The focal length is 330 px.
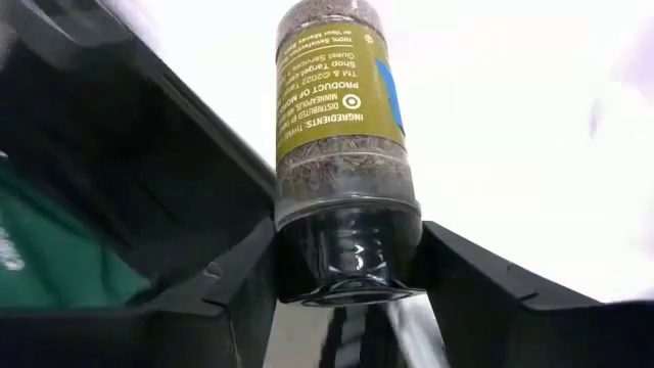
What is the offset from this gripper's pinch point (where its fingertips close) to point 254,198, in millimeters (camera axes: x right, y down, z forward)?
(-71, -6, 174)

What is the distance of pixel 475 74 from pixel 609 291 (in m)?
0.191

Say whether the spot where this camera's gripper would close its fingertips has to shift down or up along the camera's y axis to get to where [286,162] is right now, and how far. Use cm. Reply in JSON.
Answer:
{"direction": "up", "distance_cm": 2.5}

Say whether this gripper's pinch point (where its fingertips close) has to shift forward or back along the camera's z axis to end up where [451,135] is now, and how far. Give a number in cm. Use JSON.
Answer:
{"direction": "forward", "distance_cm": 10.2}

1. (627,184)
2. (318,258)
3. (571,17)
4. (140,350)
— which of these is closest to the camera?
(140,350)

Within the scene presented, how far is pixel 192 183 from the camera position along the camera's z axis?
292 mm

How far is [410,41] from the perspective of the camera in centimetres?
19.1

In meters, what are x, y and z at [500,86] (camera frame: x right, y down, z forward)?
(0.101, -0.057, 0.191)

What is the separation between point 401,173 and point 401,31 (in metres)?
0.128

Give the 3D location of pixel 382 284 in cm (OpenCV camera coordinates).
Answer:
(1.4, 2.5, 8.3)

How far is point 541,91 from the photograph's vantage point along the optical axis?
187mm

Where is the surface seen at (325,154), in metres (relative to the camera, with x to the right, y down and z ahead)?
(0.000, -0.008, 0.094)

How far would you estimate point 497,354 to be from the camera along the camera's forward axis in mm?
66

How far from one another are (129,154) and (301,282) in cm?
26.3

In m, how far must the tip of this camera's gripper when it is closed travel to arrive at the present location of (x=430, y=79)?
0.131

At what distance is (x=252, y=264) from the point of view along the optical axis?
0.246 ft

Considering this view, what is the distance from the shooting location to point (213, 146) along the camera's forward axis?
0.865 feet

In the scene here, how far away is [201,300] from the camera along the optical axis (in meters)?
0.060

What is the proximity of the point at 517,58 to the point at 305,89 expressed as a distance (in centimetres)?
14.1

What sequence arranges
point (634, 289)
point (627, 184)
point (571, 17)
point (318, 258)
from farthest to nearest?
point (634, 289) → point (627, 184) → point (571, 17) → point (318, 258)

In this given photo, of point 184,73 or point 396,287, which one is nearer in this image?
point 396,287

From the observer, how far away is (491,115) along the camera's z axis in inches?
7.87

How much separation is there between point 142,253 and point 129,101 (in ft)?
0.562

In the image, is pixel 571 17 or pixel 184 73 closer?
pixel 571 17

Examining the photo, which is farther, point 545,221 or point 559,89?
point 545,221

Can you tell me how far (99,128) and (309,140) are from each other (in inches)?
9.82

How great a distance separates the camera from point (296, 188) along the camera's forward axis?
0.095 meters
